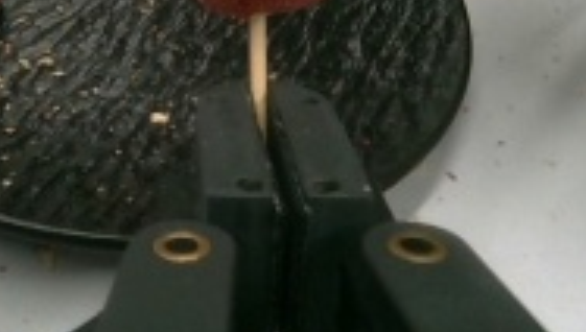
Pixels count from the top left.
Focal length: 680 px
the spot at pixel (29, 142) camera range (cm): 16
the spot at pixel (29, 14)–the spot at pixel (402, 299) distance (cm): 16
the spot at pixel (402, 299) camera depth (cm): 7
